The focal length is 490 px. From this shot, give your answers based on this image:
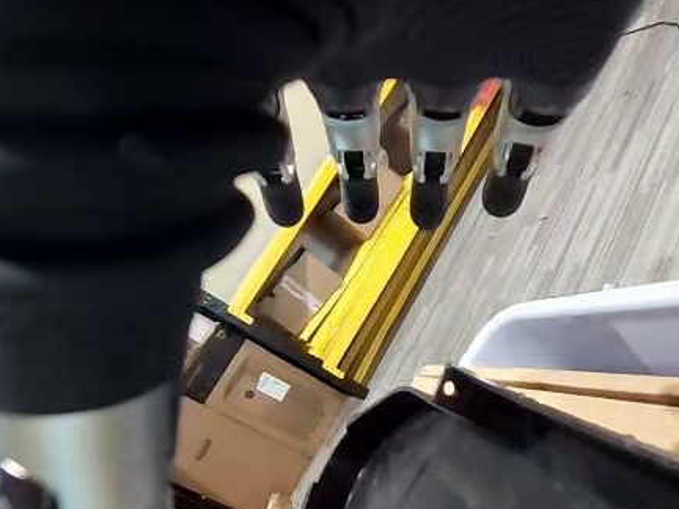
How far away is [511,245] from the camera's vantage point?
4.558 ft

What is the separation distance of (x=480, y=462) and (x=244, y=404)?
1.54 meters

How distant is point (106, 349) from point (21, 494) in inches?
1.74

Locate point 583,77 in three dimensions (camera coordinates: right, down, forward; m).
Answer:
(0.045, -0.032, 0.092)

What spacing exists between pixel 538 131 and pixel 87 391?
4.60 inches

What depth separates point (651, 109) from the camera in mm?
1168

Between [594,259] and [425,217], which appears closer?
[425,217]

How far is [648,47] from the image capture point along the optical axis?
1.33 meters

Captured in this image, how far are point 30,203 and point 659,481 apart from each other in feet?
0.53

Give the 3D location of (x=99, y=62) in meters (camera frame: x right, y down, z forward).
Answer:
(-0.023, -0.019, 0.052)

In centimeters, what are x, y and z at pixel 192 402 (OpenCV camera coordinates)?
(-47.2, 48.1, 158.3)

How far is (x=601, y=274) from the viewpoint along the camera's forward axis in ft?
3.31

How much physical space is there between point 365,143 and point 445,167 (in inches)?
1.22

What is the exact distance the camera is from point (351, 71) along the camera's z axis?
0.09 meters

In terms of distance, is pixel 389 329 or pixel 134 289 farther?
pixel 389 329

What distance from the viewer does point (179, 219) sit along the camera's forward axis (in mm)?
64

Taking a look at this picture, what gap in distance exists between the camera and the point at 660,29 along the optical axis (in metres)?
1.33

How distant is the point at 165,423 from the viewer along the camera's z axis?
0.318 ft

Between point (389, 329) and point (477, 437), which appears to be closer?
point (477, 437)

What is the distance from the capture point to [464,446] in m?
0.21

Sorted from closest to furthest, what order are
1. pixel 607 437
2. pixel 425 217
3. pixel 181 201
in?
pixel 181 201 → pixel 607 437 → pixel 425 217

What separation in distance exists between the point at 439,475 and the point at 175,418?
0.15 m

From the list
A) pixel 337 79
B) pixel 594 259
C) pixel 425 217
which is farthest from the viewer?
pixel 594 259
